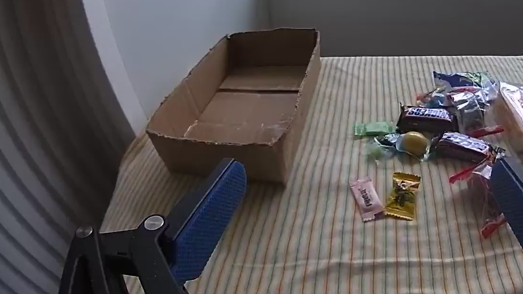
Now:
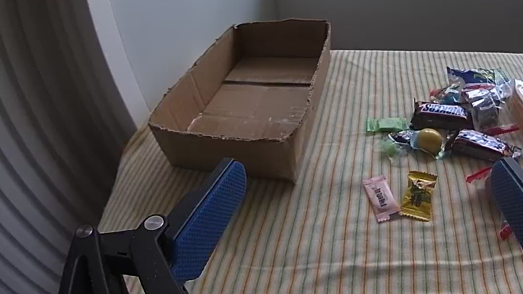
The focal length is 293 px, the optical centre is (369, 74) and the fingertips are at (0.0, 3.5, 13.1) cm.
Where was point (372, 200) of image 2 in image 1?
[357, 200]
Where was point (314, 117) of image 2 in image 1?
[304, 122]
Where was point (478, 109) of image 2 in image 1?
[463, 112]
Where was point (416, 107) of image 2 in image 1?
[402, 111]
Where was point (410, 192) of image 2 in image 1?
[395, 192]
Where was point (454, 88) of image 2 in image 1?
[440, 92]
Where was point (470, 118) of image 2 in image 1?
[455, 121]
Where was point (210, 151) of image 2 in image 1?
[204, 156]
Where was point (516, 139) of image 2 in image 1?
[501, 140]
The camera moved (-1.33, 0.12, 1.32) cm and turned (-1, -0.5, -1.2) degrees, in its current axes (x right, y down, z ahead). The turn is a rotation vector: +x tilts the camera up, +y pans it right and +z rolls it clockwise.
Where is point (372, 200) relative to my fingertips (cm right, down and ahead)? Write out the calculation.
Match in image 1: (357, 200)
Lens distortion: small
Corrected for the turn = (357, 200) rotated by (1, 0.5, 1.2) degrees = (357, 194)
Disparity in x = 357 − 372 = -15 px
Pixels from centre = 357 − 369 = -12 px
Depth = (focal length × move right − pixels from centre × move ahead) ÷ disparity = (293 × (-1.33) − (-12) × 1.32) ÷ (-15) = (-389.69 − (-15.84)) ÷ (-15) = -373.85 ÷ (-15) = 24.9 cm
Right of the camera ≈ 0.2 cm
Down from the camera ≈ 11.4 cm
Offset = (right, down, depth) − fingertips = (0.2, 11.4, 24.9) − (0.0, 3.5, 13.1) = (0.2, 7.9, 11.8) cm
Between the fingers? no
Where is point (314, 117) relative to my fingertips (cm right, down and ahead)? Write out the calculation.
Match in image 1: (304, 122)
Lens distortion: small
Corrected for the turn = (304, 122) rotated by (1, 0.5, 1.2) degrees = (306, 115)
Disparity in x = 306 − 314 = -8 px, too small to triangulate
Estimated depth ≈ 32.3 cm
Right of the camera = (x − centre x) × depth ÷ focal length = (314 − 369) × 32.3 ÷ 293 = -6.1 cm
Down from the camera = (y − centre y) × depth ÷ focal length = (117 − 74) × 32.3 ÷ 293 = 4.7 cm
Offset = (right, down, depth) − fingertips = (-6.1, 4.7, 32.3) − (0.0, 3.5, 13.1) = (-6.1, 1.2, 19.2) cm
Between the fingers? no
